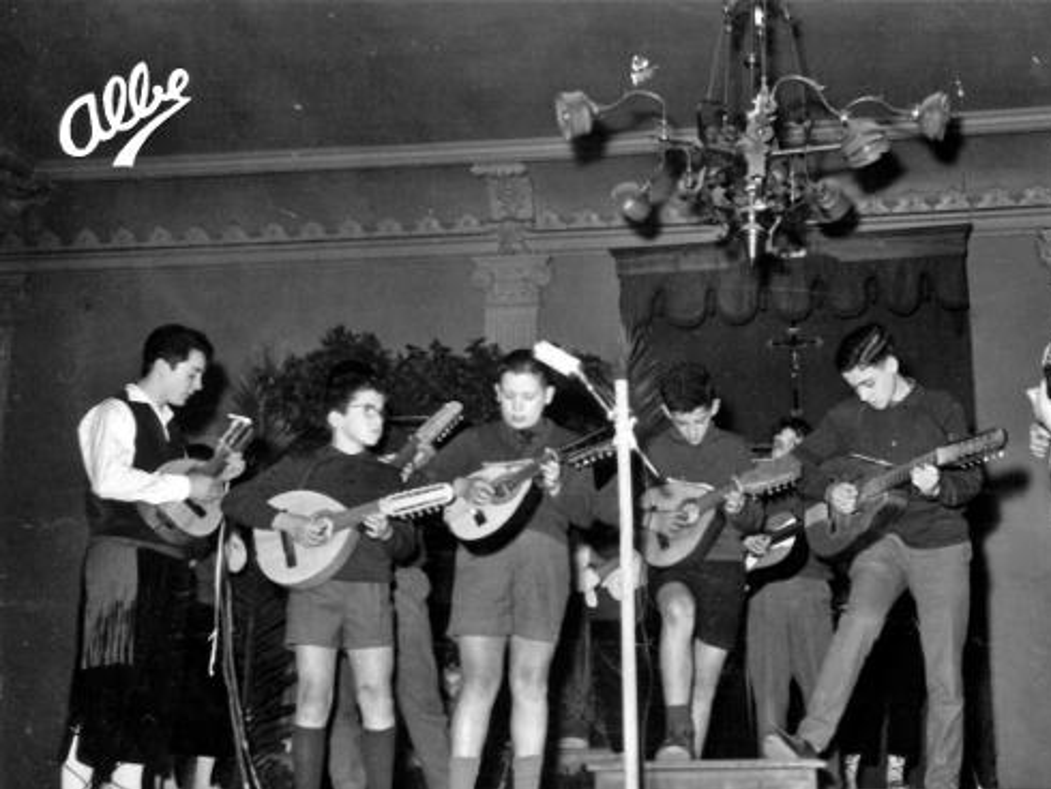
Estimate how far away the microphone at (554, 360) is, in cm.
365.2
